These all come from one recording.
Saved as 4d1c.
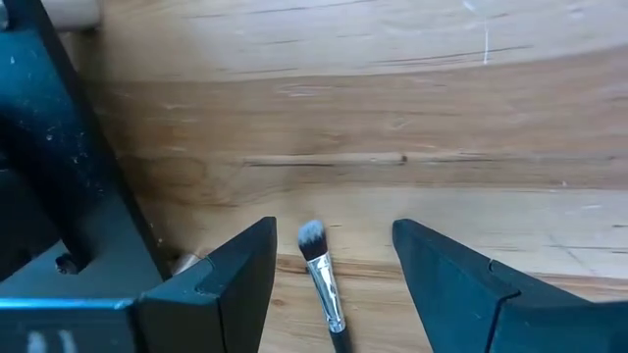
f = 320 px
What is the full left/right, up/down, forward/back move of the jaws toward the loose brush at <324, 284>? The fingertips need to go 0.7 centimeters left, 2.1 centimeters down and 0.1 centimeters forward.
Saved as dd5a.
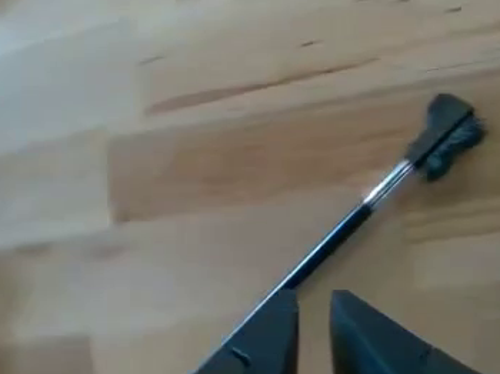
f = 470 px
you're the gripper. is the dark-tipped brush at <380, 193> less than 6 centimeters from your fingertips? no
